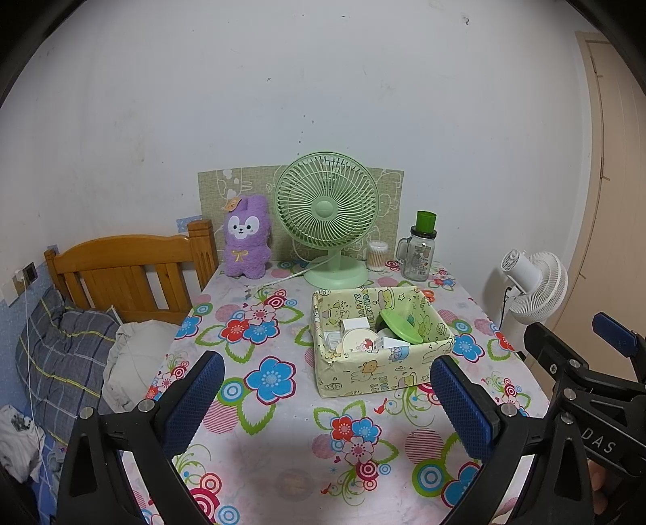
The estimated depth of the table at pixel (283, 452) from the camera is 264 millimeters.
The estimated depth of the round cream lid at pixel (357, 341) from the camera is 377 millimeters.
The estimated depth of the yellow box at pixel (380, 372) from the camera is 313 millimeters.
